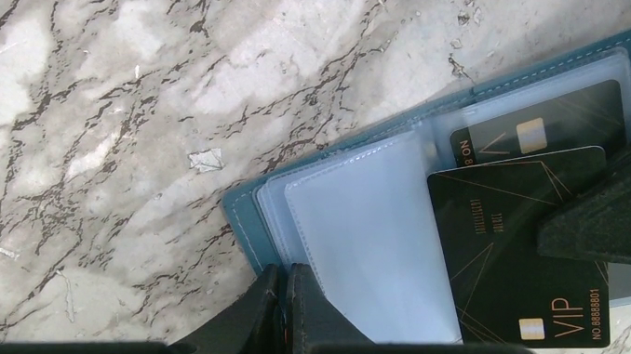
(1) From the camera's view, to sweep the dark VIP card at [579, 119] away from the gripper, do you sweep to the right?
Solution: Yes
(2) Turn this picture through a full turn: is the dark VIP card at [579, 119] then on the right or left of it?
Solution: Right
